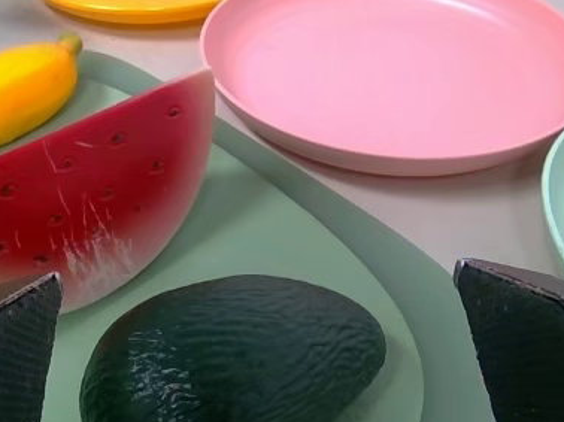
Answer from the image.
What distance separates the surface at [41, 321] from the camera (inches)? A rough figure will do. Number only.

3

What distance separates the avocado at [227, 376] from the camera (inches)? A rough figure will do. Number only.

5

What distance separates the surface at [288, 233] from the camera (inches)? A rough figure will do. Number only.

9

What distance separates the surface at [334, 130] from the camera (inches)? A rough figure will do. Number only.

10

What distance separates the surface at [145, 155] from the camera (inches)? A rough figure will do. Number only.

7

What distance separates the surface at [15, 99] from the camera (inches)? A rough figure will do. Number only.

10

